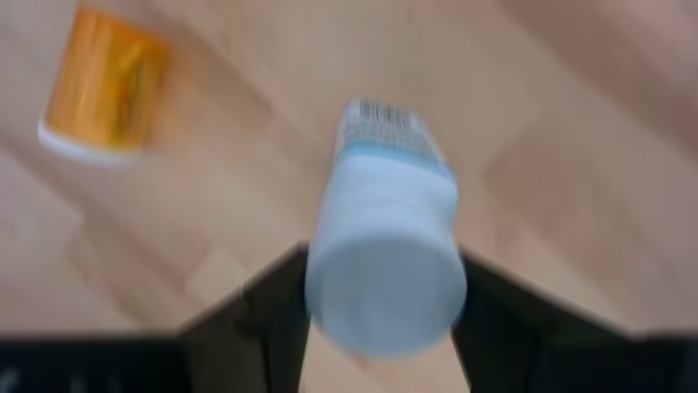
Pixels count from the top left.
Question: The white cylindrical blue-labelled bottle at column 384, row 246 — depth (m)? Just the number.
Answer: 0.076

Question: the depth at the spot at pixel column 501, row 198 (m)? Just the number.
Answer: 0.193

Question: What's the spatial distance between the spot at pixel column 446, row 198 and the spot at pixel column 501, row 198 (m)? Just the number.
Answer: 0.114

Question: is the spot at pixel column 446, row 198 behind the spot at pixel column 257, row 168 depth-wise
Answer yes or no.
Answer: No

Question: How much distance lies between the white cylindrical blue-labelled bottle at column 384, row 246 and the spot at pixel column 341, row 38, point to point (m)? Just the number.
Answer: 0.142

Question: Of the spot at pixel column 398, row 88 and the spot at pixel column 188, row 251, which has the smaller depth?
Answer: spot at pixel column 398, row 88

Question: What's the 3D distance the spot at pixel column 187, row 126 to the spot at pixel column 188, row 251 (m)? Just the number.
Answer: 0.081

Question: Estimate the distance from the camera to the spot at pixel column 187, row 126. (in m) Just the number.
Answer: 0.207

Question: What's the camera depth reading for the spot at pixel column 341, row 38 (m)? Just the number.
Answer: 0.182

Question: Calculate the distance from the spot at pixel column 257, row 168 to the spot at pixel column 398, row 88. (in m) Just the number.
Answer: 0.091

